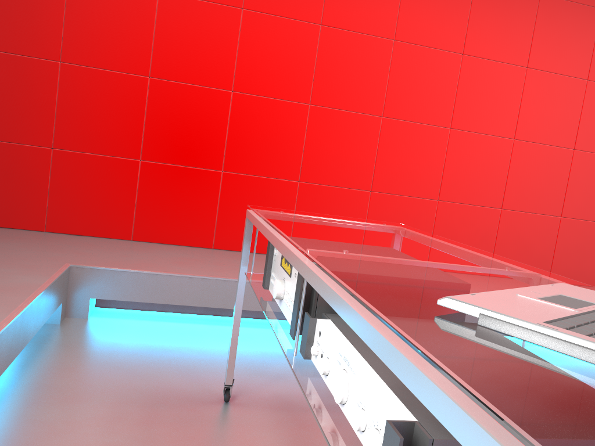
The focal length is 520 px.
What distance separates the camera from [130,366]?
1963 mm

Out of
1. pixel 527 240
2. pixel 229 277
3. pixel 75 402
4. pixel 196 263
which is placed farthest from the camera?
pixel 527 240

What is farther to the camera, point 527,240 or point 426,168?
point 527,240

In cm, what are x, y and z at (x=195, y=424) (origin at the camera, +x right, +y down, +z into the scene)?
(-32, 63, 161)

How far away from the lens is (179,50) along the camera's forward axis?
3104 mm

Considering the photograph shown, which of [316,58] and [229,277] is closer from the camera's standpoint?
[229,277]

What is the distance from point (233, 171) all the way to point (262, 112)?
0.41m

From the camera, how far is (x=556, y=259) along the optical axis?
151 inches

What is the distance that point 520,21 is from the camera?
354 centimetres

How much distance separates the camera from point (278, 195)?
132 inches

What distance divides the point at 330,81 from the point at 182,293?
1690mm

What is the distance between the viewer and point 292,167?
3340mm

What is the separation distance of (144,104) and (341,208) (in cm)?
140

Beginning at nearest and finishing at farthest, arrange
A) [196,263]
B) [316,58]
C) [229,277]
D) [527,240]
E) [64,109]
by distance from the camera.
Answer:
[229,277]
[196,263]
[64,109]
[316,58]
[527,240]

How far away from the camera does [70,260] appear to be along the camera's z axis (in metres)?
2.46

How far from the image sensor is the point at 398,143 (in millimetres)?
3469

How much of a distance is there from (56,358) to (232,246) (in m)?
1.51

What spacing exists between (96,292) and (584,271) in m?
3.47

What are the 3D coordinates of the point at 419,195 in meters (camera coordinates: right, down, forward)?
(0.84, -0.19, 3.55)

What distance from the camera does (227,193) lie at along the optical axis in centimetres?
328

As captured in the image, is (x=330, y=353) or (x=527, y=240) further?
(x=527, y=240)

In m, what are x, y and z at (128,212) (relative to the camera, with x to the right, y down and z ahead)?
(-1.04, -0.06, 3.16)

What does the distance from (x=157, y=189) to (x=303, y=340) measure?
245cm
